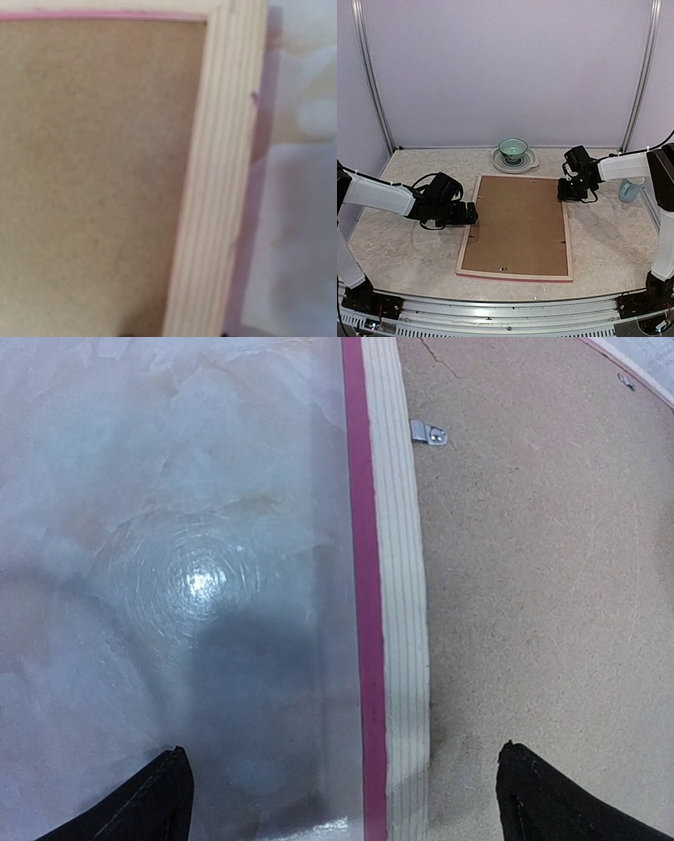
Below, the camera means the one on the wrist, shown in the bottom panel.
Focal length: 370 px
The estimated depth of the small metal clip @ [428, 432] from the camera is 12 cm.
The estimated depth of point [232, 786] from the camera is 10 cm.
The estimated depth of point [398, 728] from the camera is 10 cm.
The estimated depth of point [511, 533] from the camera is 13 cm.
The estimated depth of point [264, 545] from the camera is 11 cm.
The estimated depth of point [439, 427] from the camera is 12 cm.
